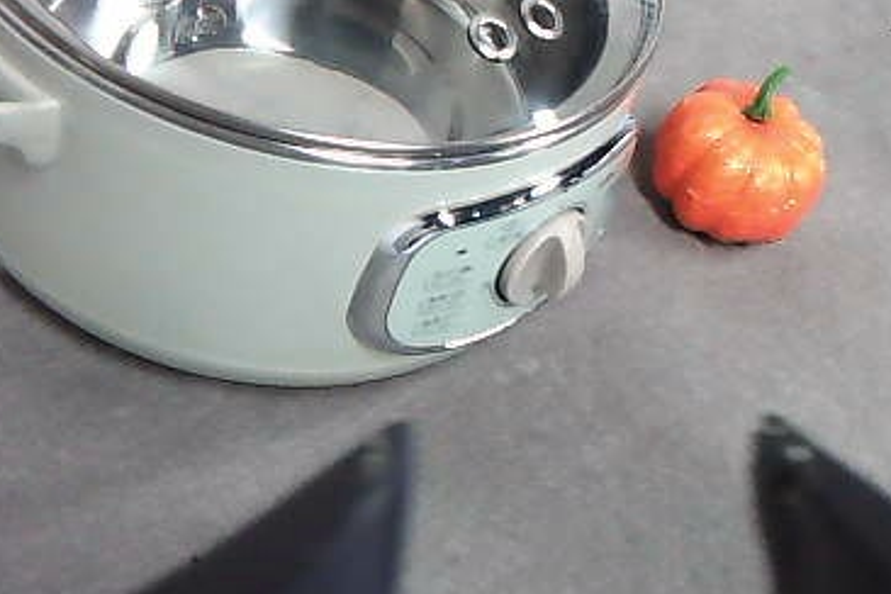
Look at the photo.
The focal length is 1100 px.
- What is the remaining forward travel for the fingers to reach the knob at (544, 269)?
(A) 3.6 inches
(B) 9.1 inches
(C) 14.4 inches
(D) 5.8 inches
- (B)
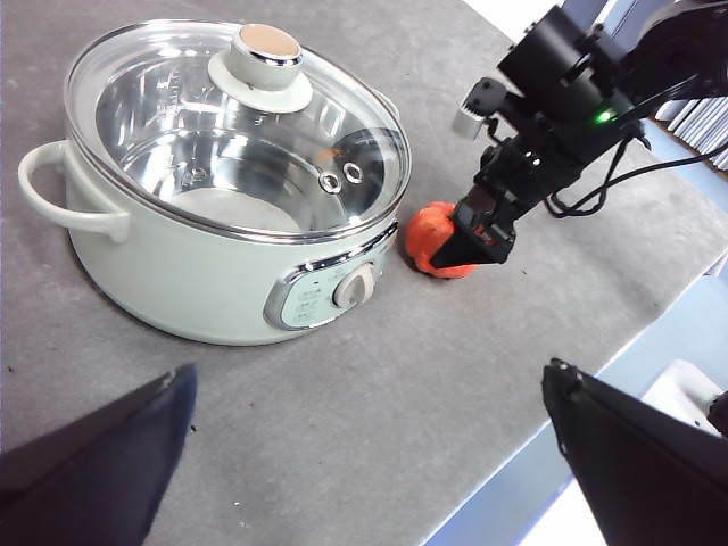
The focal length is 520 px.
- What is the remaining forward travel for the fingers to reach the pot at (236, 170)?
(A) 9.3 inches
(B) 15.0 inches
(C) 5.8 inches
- (B)
